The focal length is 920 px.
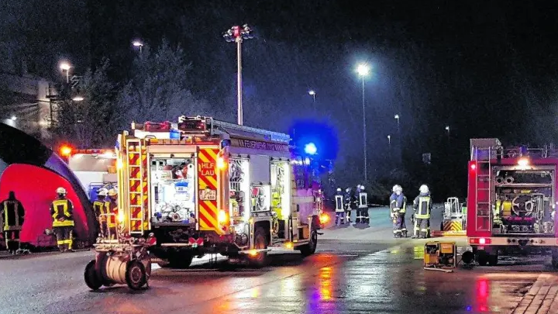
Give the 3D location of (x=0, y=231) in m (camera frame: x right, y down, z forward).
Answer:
(-7.17, 1.97, 25.25)

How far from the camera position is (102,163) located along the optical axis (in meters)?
35.9

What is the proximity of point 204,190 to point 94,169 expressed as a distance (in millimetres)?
17224

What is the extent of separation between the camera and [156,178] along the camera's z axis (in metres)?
19.9

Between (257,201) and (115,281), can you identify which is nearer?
(115,281)

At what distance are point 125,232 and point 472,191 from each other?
746 centimetres

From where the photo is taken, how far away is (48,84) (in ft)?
201

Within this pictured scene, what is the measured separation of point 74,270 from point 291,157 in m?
5.89

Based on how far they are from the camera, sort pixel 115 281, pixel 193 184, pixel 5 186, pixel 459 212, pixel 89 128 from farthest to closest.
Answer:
pixel 89 128 → pixel 459 212 → pixel 5 186 → pixel 193 184 → pixel 115 281

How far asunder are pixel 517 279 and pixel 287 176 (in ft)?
24.6

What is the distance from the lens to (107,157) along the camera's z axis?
112 ft

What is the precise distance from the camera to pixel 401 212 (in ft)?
106

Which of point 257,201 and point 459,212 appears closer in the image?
point 257,201

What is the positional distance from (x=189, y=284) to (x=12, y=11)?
46.6 metres

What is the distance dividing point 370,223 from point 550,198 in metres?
23.4

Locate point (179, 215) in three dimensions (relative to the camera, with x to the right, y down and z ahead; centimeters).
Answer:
(-205, 123, 1980)

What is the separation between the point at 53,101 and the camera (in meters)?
54.1

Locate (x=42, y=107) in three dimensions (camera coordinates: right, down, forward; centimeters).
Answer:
(-1438, -296, 5993)

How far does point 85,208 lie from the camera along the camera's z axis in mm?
28187

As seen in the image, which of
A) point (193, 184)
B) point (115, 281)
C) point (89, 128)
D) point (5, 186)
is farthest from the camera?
point (89, 128)

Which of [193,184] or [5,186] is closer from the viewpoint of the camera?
[193,184]

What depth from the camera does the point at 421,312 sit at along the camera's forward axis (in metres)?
12.7

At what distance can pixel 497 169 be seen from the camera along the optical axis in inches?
800
